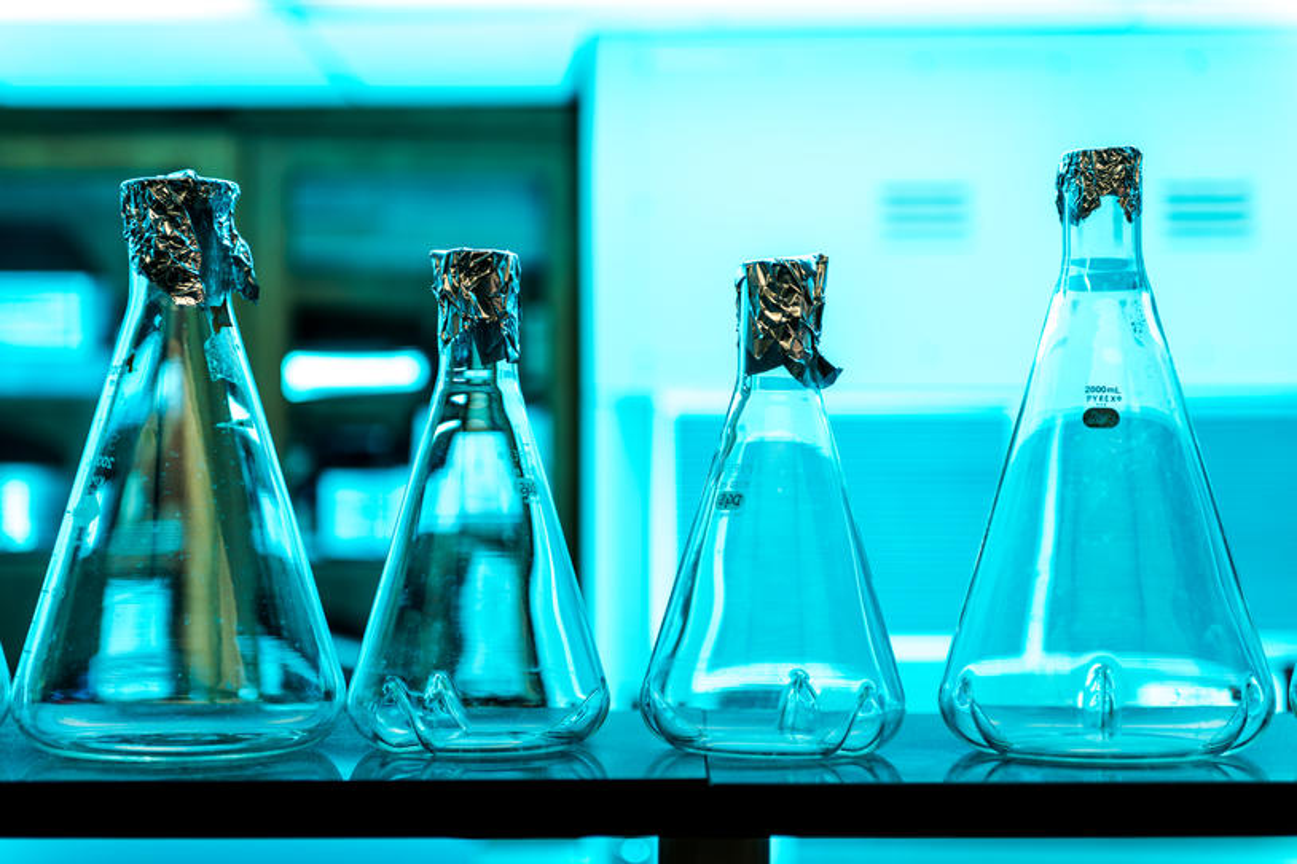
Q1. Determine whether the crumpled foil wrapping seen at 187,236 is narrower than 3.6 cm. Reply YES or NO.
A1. NO

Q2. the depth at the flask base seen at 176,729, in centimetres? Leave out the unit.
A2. 95.8

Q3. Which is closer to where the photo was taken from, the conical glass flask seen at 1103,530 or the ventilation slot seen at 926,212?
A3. conical glass flask

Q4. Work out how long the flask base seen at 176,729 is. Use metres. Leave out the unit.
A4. 0.143

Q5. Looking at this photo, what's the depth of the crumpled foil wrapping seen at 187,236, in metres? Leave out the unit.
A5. 0.990

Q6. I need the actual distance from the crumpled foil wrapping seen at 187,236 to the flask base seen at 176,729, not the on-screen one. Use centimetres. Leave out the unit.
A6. 23.6

